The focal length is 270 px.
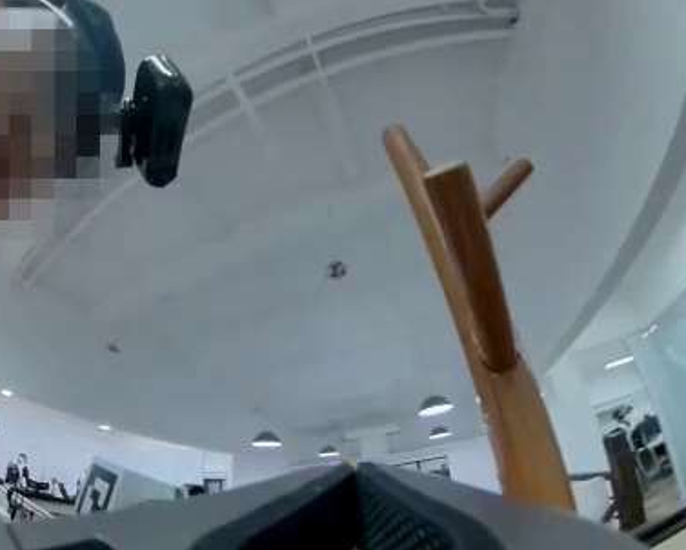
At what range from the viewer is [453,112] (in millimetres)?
2069

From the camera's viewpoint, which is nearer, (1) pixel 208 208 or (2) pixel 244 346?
(1) pixel 208 208

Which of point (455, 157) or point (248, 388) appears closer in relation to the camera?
point (455, 157)

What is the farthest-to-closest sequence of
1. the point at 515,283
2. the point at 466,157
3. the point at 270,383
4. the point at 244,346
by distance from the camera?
the point at 270,383 > the point at 244,346 > the point at 515,283 > the point at 466,157

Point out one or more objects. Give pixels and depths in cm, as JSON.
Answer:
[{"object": "rack pole", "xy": [486, 310], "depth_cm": 10.6}]

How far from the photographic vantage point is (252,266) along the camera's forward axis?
3.104 metres

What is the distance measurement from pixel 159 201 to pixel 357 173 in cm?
187.0

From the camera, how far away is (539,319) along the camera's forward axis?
238.5cm

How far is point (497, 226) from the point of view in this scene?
9.454 feet

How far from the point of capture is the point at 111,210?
231.6 centimetres

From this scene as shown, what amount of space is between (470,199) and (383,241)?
2.975 meters

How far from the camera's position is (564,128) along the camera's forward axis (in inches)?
54.72

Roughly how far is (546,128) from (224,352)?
4916 millimetres

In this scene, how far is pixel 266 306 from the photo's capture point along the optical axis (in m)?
3.619

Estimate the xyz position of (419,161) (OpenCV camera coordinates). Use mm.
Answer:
(79, -122, 280)

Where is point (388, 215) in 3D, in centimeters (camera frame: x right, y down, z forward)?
(45.7, -60.9, 278.8)

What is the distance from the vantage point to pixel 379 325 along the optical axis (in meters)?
4.060

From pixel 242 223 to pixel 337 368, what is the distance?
317.7 cm
